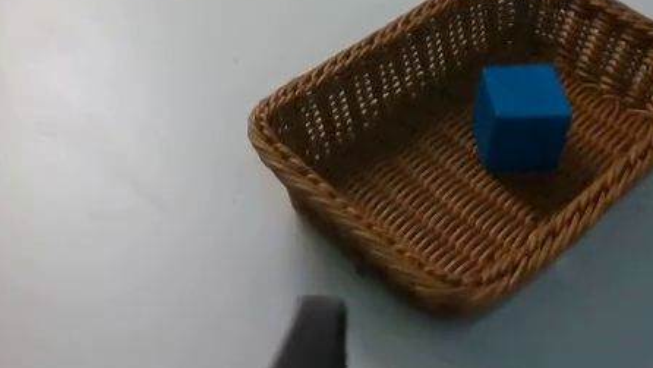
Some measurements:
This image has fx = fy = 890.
Estimate the blue cube at [521, 110]'s real width, not how big it looks in the image.
A) 0.6 inches B) 1.2 inches C) 2.6 inches D) 0.3 inches

C) 2.6 inches

How far from the camera would you say the blue cube at [521, 110] is?
A) 33.7 inches B) 21.9 inches C) 79.1 inches D) 51.6 inches

B) 21.9 inches

For this image, determine the depth of the basket at [368, 140].
A) 11.3 inches B) 50.3 inches C) 106.0 inches D) 23.9 inches

D) 23.9 inches

